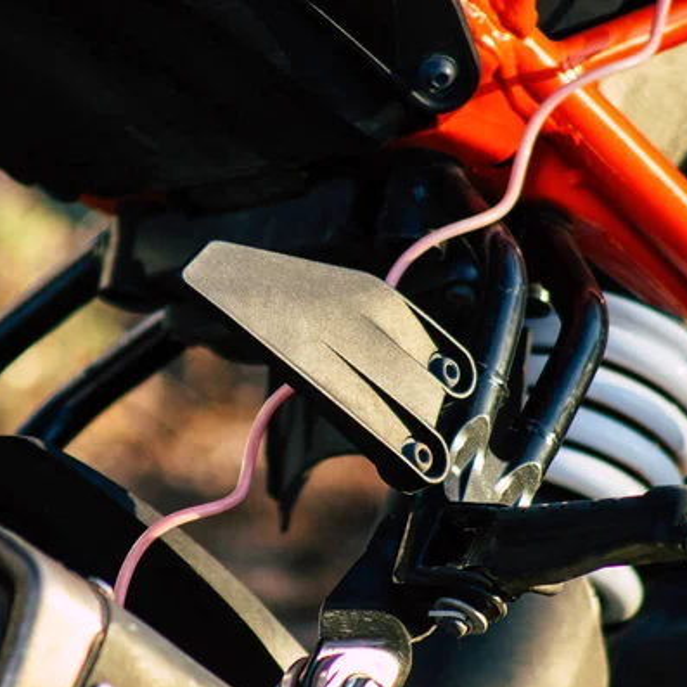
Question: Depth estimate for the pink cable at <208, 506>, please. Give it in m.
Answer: 0.873 metres

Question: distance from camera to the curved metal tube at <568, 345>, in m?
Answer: 0.938 metres

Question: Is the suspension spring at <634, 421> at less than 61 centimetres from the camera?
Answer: No

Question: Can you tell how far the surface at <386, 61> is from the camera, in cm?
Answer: 91.4 centimetres

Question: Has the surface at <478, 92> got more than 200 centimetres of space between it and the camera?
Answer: No

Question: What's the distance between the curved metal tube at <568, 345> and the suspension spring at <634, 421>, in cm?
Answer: 13.3 centimetres

